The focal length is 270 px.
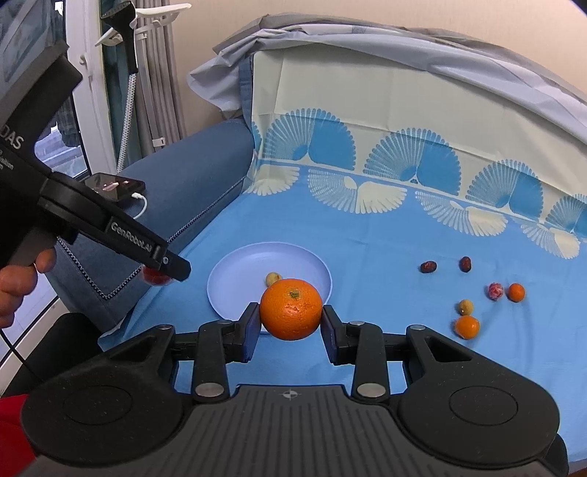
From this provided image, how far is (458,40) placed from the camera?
0.506 meters

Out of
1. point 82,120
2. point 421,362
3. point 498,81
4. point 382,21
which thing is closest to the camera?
point 421,362

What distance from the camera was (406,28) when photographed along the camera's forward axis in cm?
55.4

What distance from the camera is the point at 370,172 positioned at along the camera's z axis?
2.338 ft

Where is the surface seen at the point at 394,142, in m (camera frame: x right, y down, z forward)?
(0.271, -0.274, 0.658)

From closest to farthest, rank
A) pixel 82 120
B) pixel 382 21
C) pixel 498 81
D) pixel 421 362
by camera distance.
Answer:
pixel 421 362 < pixel 498 81 < pixel 382 21 < pixel 82 120

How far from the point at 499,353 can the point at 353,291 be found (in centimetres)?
26.9

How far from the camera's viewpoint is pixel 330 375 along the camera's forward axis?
321mm

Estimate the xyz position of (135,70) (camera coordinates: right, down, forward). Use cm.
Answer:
(-49.6, -55.6, 63.1)

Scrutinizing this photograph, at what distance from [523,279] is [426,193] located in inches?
13.93

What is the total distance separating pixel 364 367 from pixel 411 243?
1.708ft

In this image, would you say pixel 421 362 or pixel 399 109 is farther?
pixel 399 109

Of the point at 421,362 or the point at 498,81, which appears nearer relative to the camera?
the point at 421,362

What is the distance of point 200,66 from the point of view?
2.224 feet

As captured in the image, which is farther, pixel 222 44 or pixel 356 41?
pixel 222 44

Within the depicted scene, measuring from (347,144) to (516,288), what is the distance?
548 mm

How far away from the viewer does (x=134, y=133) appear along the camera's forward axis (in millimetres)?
820

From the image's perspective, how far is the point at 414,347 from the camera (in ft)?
0.253

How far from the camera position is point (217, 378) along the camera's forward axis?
6.2 cm

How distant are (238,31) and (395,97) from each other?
0.510 metres

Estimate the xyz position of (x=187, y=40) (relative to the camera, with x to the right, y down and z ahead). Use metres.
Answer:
(-0.433, -0.850, 0.833)

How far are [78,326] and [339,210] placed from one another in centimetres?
59.2

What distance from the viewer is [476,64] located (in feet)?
1.530
